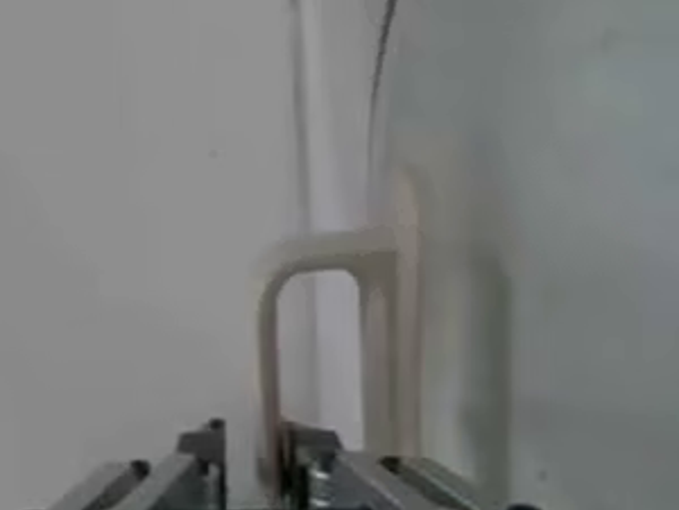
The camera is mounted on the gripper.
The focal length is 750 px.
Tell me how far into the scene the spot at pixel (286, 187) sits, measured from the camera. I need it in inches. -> The spot at pixel (286, 187) appears at a camera distance of 23.0 inches.
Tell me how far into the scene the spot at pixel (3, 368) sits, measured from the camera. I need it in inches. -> The spot at pixel (3, 368) appears at a camera distance of 22.5 inches.
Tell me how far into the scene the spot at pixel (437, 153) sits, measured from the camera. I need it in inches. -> The spot at pixel (437, 153) appears at a camera distance of 10.5 inches.
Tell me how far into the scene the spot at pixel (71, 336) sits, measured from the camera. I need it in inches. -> The spot at pixel (71, 336) appears at a camera distance of 22.7 inches.
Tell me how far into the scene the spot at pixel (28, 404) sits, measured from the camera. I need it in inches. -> The spot at pixel (28, 404) appears at a camera distance of 22.9 inches.
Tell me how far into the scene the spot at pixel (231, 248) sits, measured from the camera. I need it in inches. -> The spot at pixel (231, 248) appears at a camera distance of 23.1 inches.
